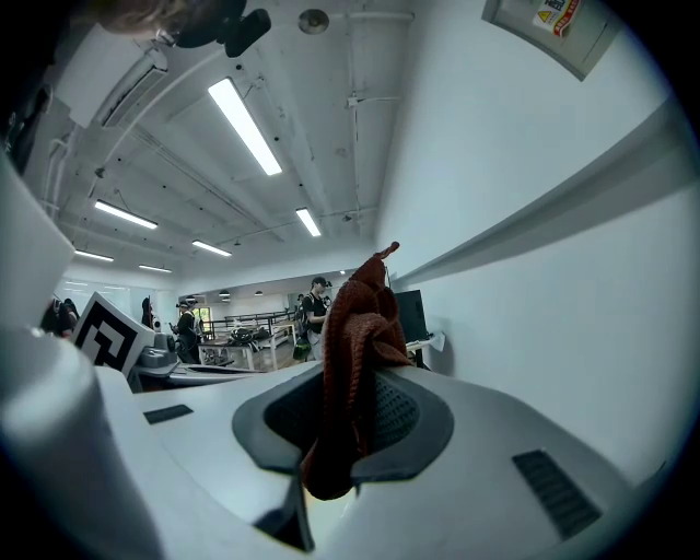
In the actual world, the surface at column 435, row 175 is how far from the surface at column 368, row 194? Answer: 6.8 ft
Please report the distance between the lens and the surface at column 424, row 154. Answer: 3.7 ft
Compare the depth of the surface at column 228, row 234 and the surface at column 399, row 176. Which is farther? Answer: the surface at column 228, row 234
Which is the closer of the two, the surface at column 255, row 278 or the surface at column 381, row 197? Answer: the surface at column 381, row 197
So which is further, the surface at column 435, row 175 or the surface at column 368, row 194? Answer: the surface at column 368, row 194
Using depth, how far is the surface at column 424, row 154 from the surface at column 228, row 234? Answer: 16.7 ft
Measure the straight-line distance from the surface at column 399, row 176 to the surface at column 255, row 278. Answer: 15.7 ft
